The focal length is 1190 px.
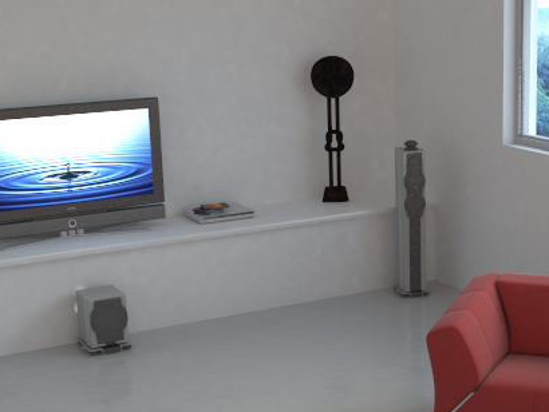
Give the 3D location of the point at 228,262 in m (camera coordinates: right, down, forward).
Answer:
(-0.33, 0.41, 8.57)

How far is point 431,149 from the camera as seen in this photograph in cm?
919

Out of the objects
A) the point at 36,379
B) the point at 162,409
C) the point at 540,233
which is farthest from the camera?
the point at 540,233

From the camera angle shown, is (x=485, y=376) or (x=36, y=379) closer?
(x=485, y=376)

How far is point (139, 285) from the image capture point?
831 centimetres

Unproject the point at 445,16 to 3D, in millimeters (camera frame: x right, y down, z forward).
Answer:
(1269, -1406, 8807)

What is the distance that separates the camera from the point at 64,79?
846 cm

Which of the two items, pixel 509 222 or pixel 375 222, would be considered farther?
pixel 375 222

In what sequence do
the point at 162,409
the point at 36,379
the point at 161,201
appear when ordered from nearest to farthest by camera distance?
the point at 162,409
the point at 36,379
the point at 161,201

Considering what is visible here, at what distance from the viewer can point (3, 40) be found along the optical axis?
8.24 meters

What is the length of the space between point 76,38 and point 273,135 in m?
1.68

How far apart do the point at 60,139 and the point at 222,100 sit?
133 cm

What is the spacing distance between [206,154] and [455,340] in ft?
11.5

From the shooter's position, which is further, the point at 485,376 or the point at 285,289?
the point at 285,289

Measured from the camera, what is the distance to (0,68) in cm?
826

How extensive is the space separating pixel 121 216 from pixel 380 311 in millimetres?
1979

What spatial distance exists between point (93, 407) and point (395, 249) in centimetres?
307

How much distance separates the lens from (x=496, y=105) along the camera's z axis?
27.4 ft

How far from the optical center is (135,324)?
8350mm

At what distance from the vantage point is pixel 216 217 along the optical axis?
28.6 ft

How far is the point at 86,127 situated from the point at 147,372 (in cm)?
184

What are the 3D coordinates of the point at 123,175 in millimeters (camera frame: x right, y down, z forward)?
(-1053, -208, 8503)

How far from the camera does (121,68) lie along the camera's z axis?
8.62 meters
